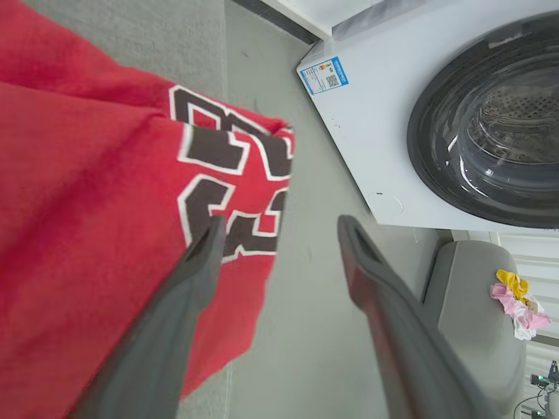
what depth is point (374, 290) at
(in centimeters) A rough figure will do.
Point (374, 290) appears at a camera distance of 8 cm.
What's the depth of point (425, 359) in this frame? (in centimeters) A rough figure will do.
Point (425, 359) sits 6 cm from the camera.
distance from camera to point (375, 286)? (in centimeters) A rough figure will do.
Looking through the camera, point (375, 286) is about 8 cm away.
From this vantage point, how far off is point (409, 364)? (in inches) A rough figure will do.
Point (409, 364) lies at roughly 2 in from the camera.
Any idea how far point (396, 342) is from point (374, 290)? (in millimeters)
A string stretched from point (396, 342) to point (374, 290) would measure 15 mm.
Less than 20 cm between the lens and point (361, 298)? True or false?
true
